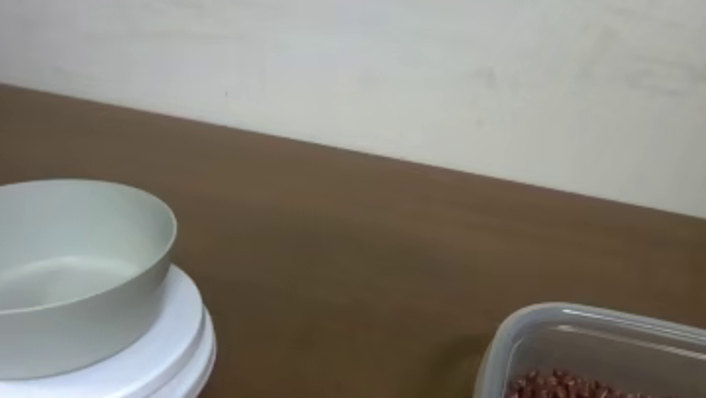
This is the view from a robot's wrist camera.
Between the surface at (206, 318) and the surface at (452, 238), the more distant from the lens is the surface at (452, 238).
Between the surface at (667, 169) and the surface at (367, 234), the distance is 29.0 centimeters.
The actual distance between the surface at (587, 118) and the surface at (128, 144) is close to 43.5 centimeters.
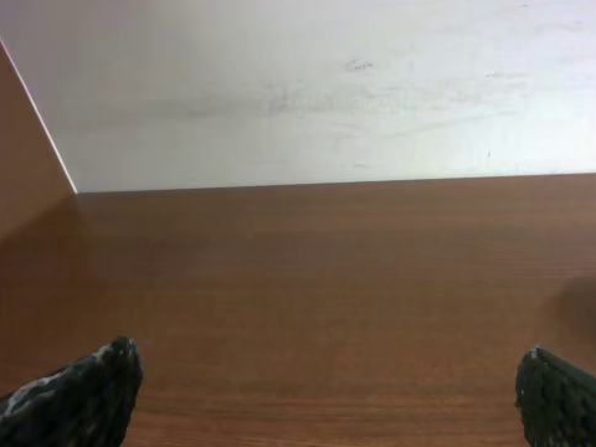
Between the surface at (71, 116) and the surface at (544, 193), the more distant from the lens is the surface at (71, 116).
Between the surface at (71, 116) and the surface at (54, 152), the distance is 8.1 centimeters.
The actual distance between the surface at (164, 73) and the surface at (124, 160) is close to 17.1 centimeters.
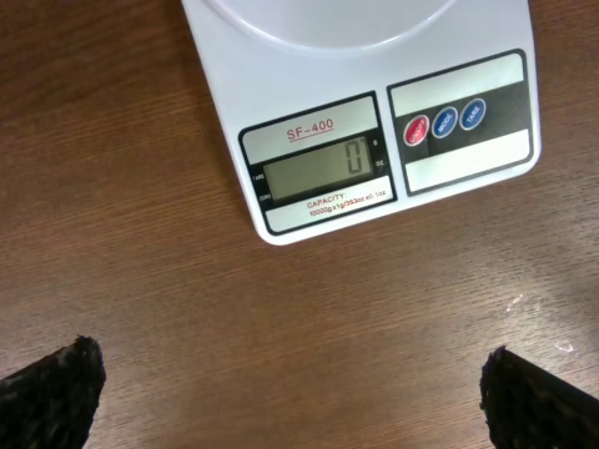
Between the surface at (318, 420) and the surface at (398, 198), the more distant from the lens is the surface at (318, 420).
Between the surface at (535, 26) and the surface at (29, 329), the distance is 32.2 centimeters.
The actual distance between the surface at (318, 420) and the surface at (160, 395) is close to 9.7 centimeters.
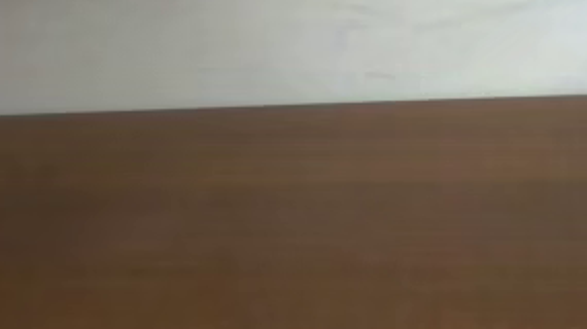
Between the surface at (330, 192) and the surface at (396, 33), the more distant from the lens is the surface at (396, 33).
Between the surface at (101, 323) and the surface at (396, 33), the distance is 35.7 centimeters.
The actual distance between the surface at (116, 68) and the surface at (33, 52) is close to 8.5 centimeters.
